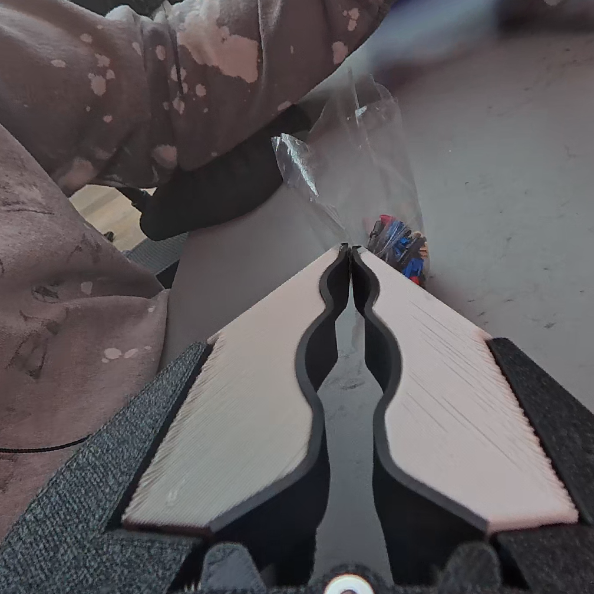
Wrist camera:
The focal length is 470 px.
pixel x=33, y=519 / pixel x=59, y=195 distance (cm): 29.5
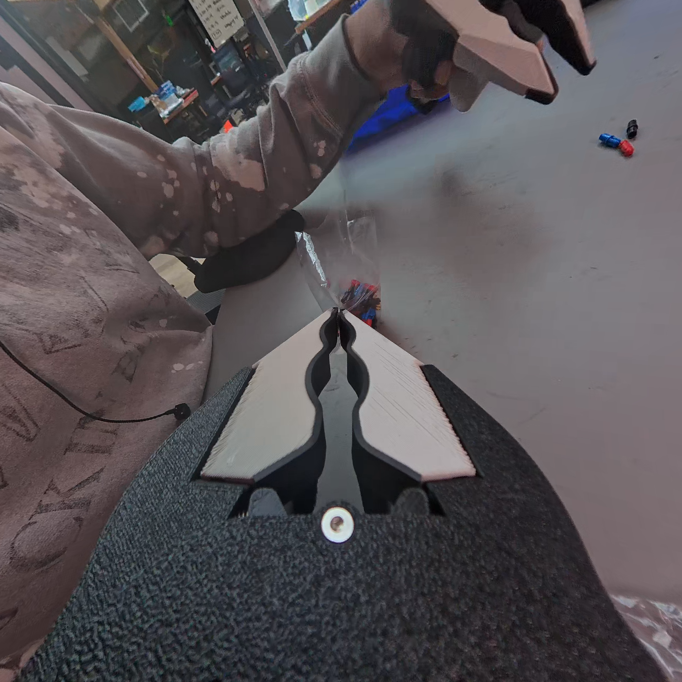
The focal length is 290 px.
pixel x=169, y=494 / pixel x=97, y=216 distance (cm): 30.0
